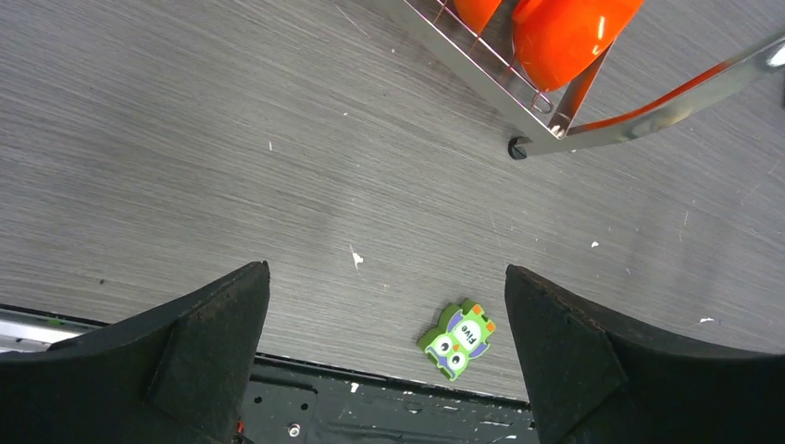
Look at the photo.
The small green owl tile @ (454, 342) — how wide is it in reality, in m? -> 0.067 meters
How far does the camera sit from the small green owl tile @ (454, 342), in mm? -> 380 millimeters
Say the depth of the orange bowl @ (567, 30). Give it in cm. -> 28.3 centimeters
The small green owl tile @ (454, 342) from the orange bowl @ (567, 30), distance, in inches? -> 10.9 inches
